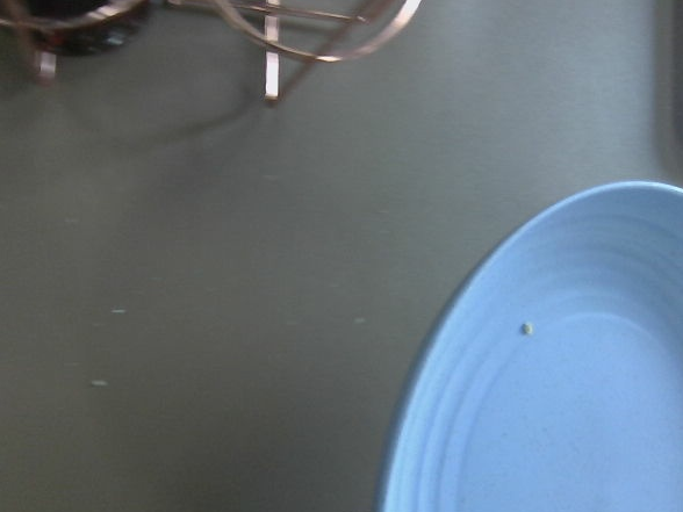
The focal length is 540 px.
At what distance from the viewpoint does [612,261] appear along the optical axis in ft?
0.649

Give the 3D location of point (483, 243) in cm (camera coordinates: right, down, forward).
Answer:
(7.3, -0.7, 28.0)

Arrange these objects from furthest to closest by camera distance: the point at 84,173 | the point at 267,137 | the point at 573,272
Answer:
the point at 267,137
the point at 84,173
the point at 573,272

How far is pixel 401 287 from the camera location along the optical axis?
26.2 cm

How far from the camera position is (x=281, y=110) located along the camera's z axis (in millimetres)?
243

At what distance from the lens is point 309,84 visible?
0.816 ft

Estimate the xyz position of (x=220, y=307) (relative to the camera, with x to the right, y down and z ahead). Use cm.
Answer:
(-5.2, 2.2, 23.0)

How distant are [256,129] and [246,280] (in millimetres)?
67

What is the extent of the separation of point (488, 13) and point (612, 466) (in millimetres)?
225

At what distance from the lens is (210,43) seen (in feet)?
0.764

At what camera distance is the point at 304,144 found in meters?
0.247

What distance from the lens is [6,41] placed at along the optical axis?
0.204 m

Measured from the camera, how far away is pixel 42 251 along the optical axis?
0.206 metres

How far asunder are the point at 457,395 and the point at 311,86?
0.154 meters

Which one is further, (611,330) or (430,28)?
(430,28)

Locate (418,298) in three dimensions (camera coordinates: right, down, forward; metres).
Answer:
(0.038, 0.021, 0.265)

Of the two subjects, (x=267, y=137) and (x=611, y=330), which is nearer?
(x=611, y=330)

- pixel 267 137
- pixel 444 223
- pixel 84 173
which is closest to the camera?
pixel 84 173

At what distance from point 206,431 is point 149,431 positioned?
0.023 meters

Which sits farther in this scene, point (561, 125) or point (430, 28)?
point (561, 125)

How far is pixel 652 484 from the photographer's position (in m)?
0.209

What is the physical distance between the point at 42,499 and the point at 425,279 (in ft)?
0.610

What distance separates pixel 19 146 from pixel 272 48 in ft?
0.363
